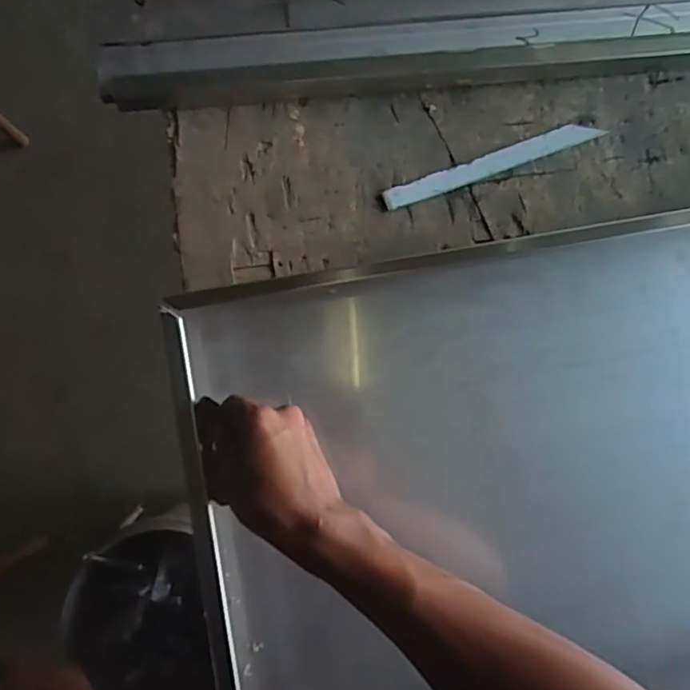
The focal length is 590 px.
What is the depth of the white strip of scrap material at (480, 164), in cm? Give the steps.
Edge pixels: (383, 204), (595, 128)
Real size ≈ 21.1 cm
Apparent size = √((595 − 383)² + (204 − 128)²) = 225 px
Distance from the camera = focal length × real size ÷ apparent size = 590 × 21.1 ÷ 225 = 55.3 cm
